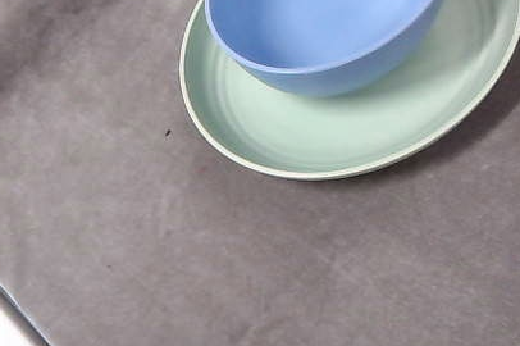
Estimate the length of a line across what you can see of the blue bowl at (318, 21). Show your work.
Real span ≈ 12.0 cm
Edges: (209, 21), (432, 21)
Span in pixels = 432 − 209 = 223 px
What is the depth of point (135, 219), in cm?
37.4
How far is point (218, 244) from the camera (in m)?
0.34
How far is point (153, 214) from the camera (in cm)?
37.0
